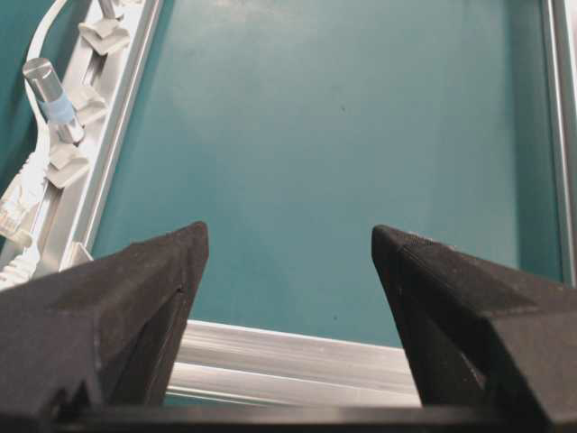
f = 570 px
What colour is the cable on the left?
White or cream
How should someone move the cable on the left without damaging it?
Gently, without pulling or sharply bending it
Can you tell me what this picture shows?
Two dark gripper fingers reach over a teal surface bordered by silver metal rails, with a pale cable and some small fittings along the left side.
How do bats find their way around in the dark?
Many bats use echolocation, making high-pitched calls and listening for the echoes.
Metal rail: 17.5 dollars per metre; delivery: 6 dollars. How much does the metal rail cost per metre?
17.5 dollars
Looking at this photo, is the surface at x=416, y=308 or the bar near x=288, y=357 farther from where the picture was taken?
The bar near x=288, y=357.
